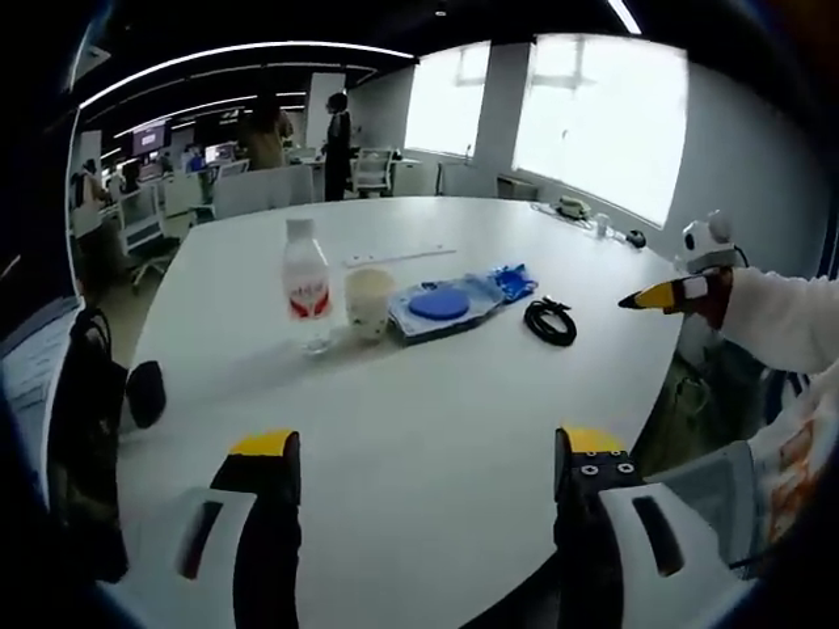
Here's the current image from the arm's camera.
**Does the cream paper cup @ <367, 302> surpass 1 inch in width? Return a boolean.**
true

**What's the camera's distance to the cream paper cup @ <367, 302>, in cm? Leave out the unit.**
33.6

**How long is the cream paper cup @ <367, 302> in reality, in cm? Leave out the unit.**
10.0

